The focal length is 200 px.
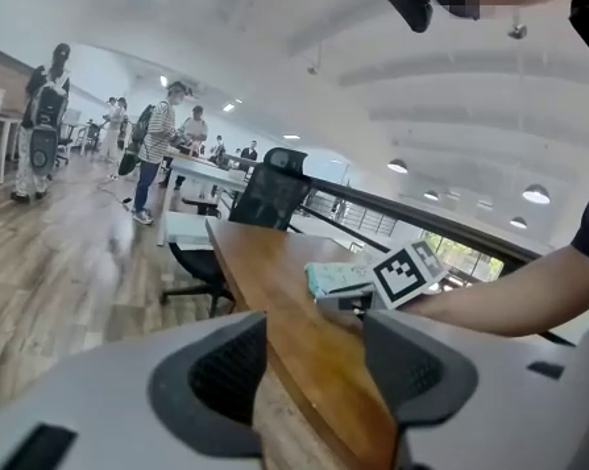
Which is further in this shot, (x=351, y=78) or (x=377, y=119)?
(x=377, y=119)

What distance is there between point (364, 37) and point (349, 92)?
70.62 inches

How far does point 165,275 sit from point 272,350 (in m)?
1.449

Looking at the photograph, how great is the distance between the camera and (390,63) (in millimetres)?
2569

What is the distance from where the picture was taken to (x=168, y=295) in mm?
1102

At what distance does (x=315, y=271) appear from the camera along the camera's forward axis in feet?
1.575

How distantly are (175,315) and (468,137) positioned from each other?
18.320 ft

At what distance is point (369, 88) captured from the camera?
348.2 centimetres

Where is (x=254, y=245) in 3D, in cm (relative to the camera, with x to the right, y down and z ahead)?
(-11.4, 3.1, 57.1)

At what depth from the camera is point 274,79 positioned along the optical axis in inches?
127.79

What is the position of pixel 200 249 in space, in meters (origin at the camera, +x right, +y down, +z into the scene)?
(-0.514, 0.085, 1.050)

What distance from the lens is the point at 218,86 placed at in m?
2.904

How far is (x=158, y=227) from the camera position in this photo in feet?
6.667

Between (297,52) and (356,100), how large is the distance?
6.471 ft

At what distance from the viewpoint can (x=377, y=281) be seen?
0.248m

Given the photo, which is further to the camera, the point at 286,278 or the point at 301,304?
the point at 286,278

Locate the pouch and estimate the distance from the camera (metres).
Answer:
(332, 275), 0.481 metres

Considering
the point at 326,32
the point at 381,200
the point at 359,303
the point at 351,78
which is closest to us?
the point at 359,303
